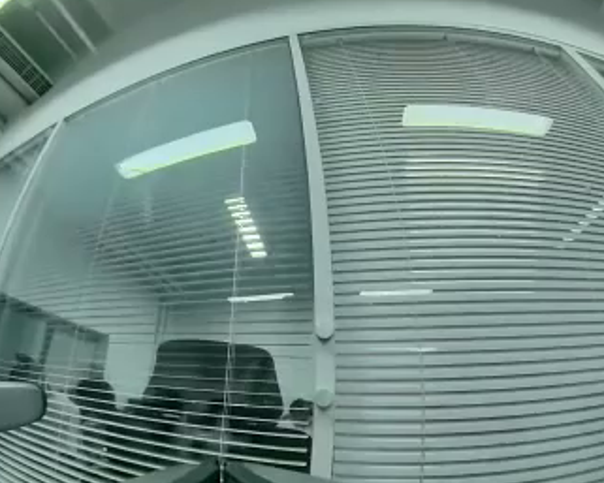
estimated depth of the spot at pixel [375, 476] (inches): 13.9
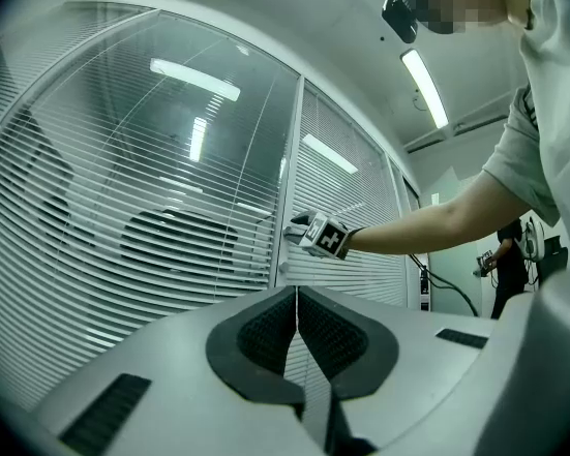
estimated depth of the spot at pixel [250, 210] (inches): 19.1
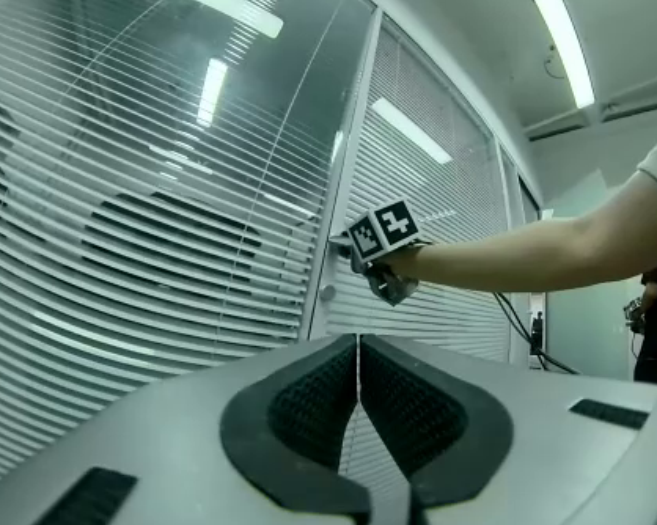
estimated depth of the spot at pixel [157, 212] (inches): 13.9
